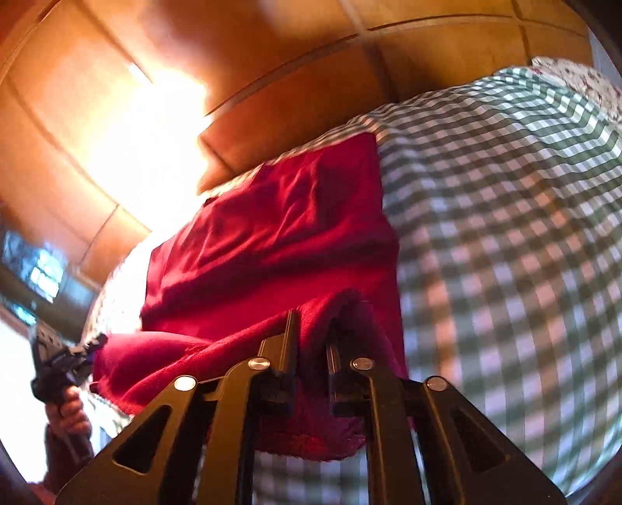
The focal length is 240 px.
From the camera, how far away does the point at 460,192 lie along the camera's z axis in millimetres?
185

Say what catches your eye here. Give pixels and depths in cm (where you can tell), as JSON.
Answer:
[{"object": "floral pillow", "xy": [575, 78]}, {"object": "checked bedcover", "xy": [505, 233], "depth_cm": 14.2}]

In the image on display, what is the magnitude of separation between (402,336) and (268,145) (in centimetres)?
47.1

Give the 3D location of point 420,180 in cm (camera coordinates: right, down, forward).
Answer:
(11.0, -7.9, 21.5)

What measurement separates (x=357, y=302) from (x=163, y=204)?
28.36 inches

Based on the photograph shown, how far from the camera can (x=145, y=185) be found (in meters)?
0.562

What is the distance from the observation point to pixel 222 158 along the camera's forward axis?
500 mm

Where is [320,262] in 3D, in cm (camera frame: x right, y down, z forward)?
(0.8, 0.2, 20.0)

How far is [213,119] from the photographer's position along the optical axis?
0.432 meters

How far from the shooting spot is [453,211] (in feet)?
0.591

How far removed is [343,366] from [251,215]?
22.3cm

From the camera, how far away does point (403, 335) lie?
0.503 feet

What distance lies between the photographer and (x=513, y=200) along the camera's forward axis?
0.149 m

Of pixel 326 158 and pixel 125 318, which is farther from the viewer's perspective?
pixel 125 318

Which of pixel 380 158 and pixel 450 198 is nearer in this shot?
pixel 450 198

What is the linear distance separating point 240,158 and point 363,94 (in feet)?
1.002

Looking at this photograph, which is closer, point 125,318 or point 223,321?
point 223,321

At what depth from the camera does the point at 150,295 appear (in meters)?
0.337
